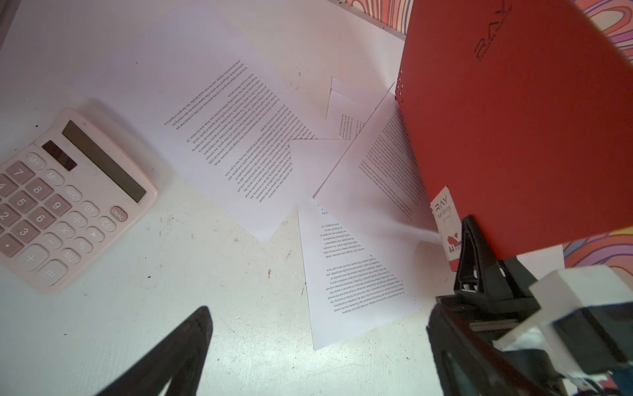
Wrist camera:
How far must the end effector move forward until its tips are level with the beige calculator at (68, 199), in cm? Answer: approx. 14.1cm
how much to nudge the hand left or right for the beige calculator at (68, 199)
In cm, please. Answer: left 25.3cm
